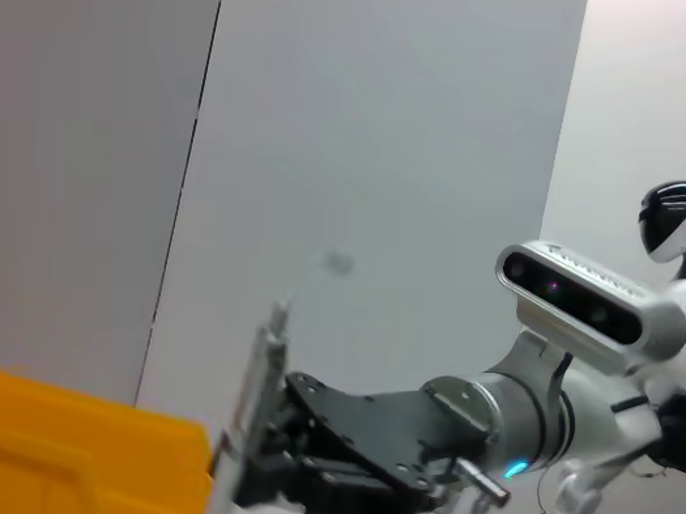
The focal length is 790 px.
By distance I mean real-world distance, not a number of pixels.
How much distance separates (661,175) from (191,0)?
1.76 metres

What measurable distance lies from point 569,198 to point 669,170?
0.28 m

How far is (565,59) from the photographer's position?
848 millimetres

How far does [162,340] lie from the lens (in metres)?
0.90

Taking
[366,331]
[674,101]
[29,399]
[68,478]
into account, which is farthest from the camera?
[674,101]

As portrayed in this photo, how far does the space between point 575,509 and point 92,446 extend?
1596 millimetres

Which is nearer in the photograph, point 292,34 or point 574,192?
point 292,34

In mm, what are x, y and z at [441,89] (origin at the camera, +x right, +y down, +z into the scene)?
(106, -181, 866)

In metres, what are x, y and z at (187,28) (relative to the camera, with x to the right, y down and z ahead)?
(-0.166, -0.245, 0.859)

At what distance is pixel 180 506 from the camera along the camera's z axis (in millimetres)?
550

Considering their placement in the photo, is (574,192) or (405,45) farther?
(574,192)

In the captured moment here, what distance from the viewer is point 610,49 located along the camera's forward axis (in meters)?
2.30

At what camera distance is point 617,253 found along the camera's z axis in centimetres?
227.2

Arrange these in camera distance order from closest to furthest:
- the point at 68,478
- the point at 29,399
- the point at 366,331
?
1. the point at 68,478
2. the point at 29,399
3. the point at 366,331

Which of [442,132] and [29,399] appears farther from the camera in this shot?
[442,132]

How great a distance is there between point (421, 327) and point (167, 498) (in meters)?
0.37

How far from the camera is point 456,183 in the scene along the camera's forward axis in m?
0.85

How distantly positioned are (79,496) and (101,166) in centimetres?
39.2

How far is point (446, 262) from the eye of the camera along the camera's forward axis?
2.787ft

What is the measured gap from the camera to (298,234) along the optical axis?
0.88 m

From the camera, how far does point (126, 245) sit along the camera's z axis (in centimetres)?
81.5

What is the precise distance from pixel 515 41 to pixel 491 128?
9.6 centimetres

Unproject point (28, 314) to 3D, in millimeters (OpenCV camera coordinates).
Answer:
(-268, 49, 680)
